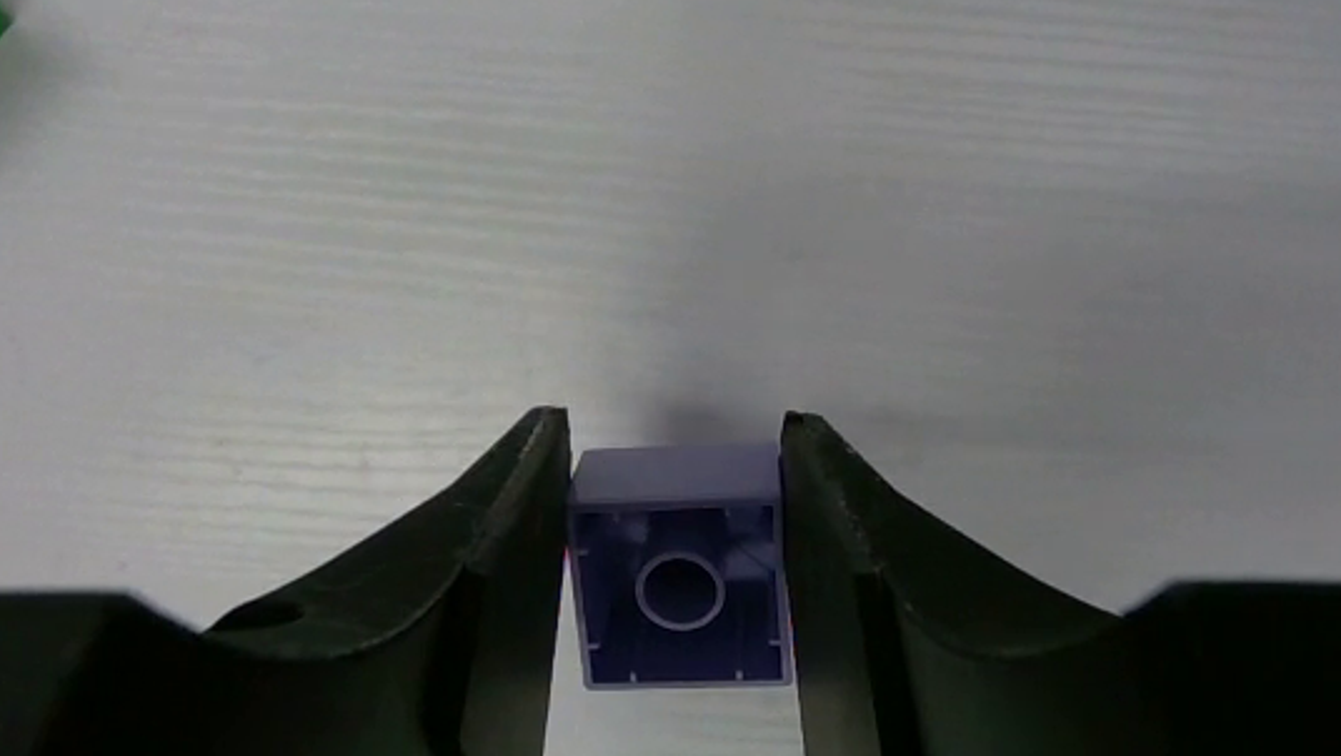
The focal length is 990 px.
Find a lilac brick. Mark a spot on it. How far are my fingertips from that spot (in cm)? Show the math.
Where the fingertips would meet: pixel (674, 434), depth: about 14.9 cm
Lilac brick: pixel (674, 524), depth: about 13.9 cm
Forward = object depth - fingertip depth = 13.9 - 14.9 = -1.0 cm
Right of the fingertips: about 0.0 cm
Down from the fingertips: about 1.1 cm
Total distance = sqrt(forward^2 + right^2 + down^2) = sqrt((-1.0)^2 + 0.0^2 + 1.1^2) = 1.5 cm
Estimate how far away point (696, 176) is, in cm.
16.3
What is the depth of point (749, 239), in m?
0.165
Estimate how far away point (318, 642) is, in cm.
6.5
